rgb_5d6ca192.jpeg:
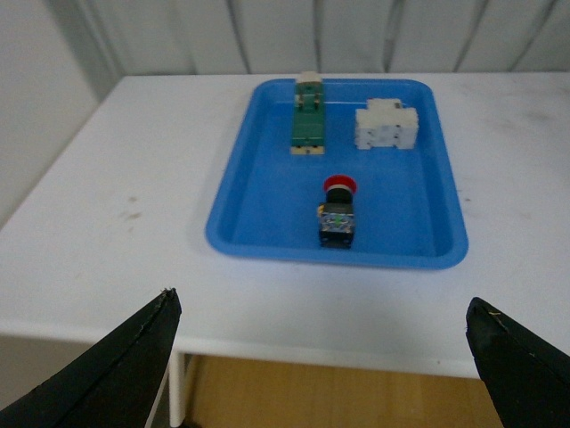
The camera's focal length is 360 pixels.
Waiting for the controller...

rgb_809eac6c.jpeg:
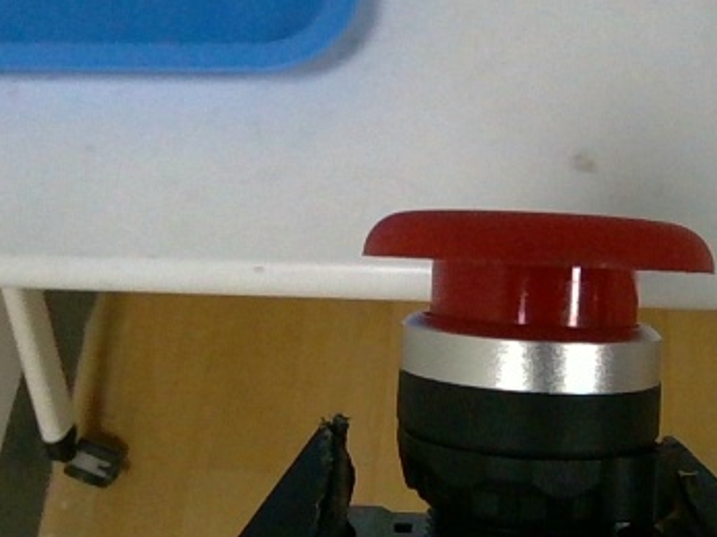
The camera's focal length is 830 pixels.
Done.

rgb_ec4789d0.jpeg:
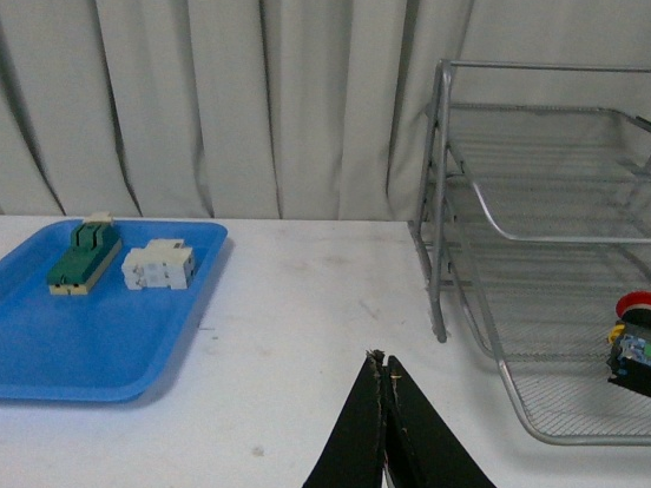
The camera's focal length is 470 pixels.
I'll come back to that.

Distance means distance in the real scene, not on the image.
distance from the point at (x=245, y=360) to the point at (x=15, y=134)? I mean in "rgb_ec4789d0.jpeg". Roughly 478 millimetres.
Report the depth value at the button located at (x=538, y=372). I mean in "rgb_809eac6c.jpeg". Roughly 81 millimetres.
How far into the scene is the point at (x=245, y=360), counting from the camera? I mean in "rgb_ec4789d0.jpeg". Roughly 470 millimetres.
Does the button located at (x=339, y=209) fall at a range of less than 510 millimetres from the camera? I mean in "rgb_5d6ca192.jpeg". Yes.
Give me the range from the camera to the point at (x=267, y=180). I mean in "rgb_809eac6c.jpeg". Roughly 350 millimetres.
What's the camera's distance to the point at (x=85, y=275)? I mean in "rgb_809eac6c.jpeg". Roughly 348 millimetres.
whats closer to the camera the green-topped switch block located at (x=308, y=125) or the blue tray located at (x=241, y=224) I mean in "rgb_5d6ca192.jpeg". The blue tray.
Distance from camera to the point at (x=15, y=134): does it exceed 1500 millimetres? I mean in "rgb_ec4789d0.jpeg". No.
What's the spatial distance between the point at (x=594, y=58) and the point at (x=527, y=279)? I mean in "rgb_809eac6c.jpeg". Roughly 285 millimetres.
